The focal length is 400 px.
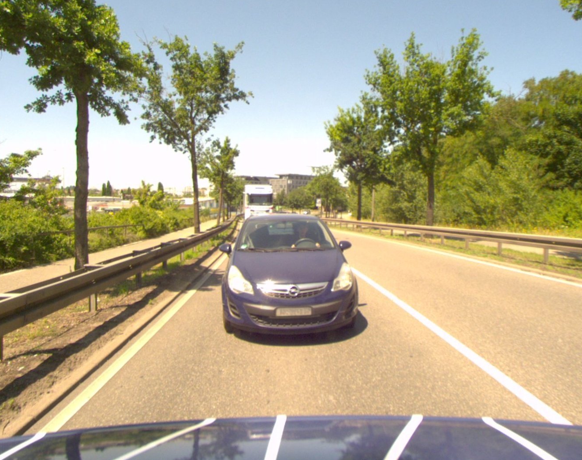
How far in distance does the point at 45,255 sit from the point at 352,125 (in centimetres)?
2379

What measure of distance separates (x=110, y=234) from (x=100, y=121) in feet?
33.3

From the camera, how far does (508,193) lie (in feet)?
75.1

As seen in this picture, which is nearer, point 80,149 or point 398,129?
point 80,149

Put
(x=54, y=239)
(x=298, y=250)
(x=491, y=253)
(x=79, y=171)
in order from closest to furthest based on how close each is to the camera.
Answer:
(x=298, y=250), (x=79, y=171), (x=54, y=239), (x=491, y=253)

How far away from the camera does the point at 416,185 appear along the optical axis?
115 ft

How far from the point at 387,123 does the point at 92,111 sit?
15618 millimetres

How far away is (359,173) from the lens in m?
29.4

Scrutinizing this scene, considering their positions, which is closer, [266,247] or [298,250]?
[298,250]

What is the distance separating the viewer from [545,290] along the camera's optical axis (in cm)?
790

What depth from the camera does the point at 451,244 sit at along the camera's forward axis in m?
17.2

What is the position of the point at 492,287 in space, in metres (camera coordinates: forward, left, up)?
(8.26, -4.06, -1.14)

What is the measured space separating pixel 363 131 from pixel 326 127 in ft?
9.15

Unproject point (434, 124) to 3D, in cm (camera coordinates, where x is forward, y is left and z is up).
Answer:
(1667, -595, 441)

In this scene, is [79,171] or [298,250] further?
[79,171]

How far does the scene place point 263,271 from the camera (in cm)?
505

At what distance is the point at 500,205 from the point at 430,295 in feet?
72.4

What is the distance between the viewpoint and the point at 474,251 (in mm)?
14723

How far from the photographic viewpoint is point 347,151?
28.9 m

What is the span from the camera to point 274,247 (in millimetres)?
7675

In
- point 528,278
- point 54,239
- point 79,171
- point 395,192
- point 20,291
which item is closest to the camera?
point 79,171

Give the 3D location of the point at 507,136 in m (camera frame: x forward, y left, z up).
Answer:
(31.38, -16.83, 7.29)

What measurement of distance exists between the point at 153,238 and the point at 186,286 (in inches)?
547
